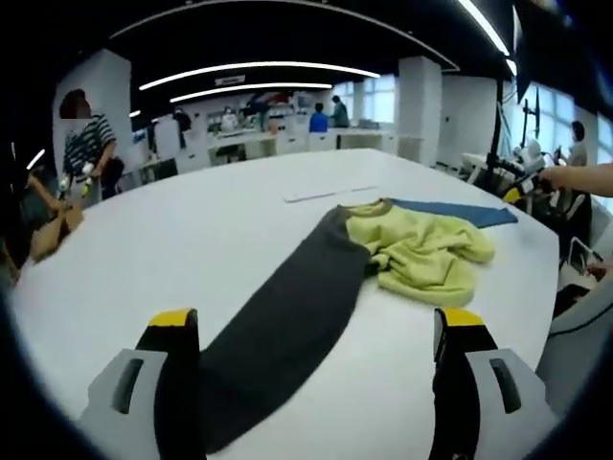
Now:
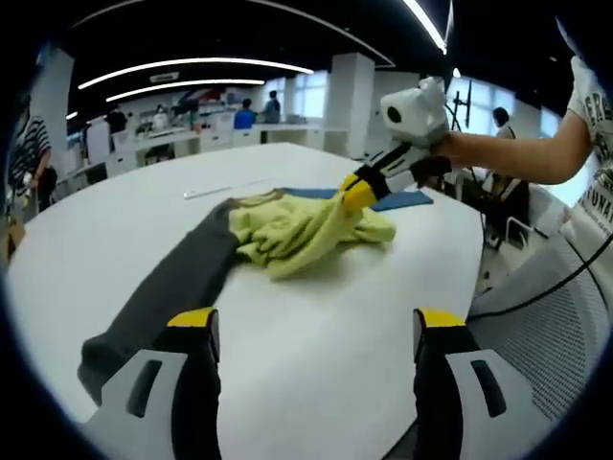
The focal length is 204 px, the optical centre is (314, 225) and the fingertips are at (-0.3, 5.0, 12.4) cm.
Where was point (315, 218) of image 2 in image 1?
[436, 235]
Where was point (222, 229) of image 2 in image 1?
[346, 239]
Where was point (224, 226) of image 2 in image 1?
[345, 236]
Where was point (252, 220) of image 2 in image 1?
[383, 233]
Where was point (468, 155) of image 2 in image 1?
[559, 178]
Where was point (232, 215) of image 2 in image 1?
[352, 225]
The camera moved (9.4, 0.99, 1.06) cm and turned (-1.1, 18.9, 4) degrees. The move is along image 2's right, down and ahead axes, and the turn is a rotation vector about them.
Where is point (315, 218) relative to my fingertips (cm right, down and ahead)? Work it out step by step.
Match in image 1: (436, 235)
Lens distortion: too large to triangulate
Depth ~ 25.2 cm
Right of the camera = (x - centre x) * depth / focal length = (315 - 314) * 25.2 / 204 = 0.1 cm
Down from the camera = (y - centre y) * depth / focal length = (218 - 225) * 25.2 / 204 = -0.9 cm
Offset = (right, down, depth) - fingertips = (0.1, -0.9, 25.2) - (-0.3, 5.0, 12.4) = (0.4, -5.9, 12.8) cm
Between the fingers? no
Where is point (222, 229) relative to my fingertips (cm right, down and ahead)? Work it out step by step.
Match in image 1: (346, 239)
Lens distortion: too large to triangulate
Depth ~ 30.6 cm
Right of the camera ~ -14.8 cm
Down from the camera ~ 0.6 cm
Offset = (right, down, depth) - fingertips = (-14.8, 0.6, 30.6) - (-0.3, 5.0, 12.4) = (-14.5, -4.4, 18.2) cm
Between the fingers? no
